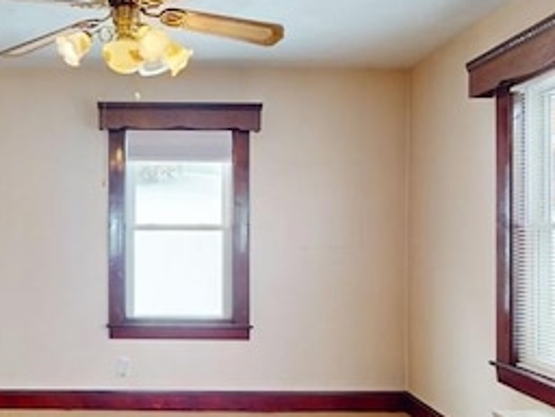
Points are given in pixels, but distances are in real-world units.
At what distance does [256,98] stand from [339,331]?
1.83m

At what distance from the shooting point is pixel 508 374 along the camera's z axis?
12.2 feet

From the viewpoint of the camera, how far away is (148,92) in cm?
492

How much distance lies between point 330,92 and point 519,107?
1.70 metres

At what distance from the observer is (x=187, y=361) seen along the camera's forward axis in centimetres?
496

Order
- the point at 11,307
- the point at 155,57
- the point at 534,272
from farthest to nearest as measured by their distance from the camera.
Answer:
the point at 11,307, the point at 534,272, the point at 155,57

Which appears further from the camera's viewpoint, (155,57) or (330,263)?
(330,263)

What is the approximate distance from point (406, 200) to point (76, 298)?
2.56 m

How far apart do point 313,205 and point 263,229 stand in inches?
16.3

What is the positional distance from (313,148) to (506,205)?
169 centimetres

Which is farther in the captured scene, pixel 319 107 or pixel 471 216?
pixel 319 107

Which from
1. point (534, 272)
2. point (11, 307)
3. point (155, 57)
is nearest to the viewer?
point (155, 57)

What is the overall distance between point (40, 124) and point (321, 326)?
102 inches

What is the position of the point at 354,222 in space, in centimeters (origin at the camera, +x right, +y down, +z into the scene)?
(54, 11, 523)

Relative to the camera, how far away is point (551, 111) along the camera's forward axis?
3.61 metres

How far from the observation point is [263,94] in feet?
16.8

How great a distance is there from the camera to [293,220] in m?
5.15

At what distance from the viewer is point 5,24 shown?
3682 millimetres

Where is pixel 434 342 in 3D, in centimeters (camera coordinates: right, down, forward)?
(101, 90, 476)

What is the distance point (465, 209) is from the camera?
4333mm

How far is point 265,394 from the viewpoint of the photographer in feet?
16.5

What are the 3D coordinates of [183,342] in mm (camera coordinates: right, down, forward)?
(-716, 996, 4959)

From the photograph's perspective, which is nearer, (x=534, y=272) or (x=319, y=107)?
(x=534, y=272)
